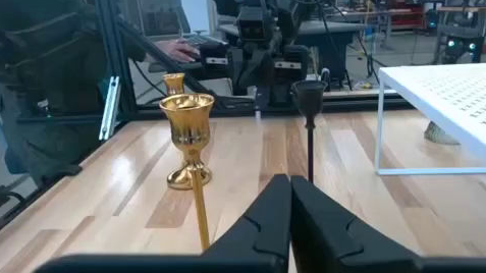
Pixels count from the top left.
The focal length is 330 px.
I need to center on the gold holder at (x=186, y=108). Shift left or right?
left
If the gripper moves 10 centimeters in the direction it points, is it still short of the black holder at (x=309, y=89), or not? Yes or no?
yes
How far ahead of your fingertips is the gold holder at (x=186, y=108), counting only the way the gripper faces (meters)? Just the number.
0.089
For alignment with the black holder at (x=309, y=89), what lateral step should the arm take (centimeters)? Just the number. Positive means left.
-3.6
